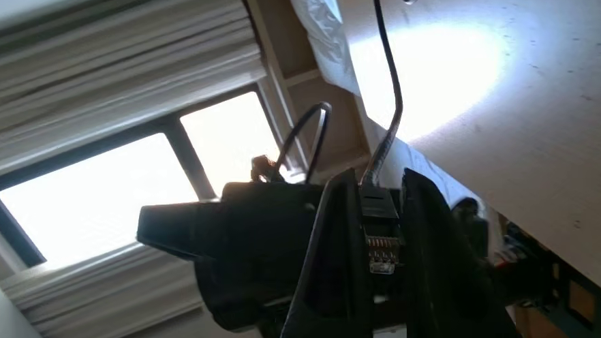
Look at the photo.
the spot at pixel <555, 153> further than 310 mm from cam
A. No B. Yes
B.
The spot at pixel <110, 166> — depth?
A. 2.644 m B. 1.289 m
A.
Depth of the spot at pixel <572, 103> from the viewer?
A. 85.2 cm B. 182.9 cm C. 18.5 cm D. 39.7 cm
D.
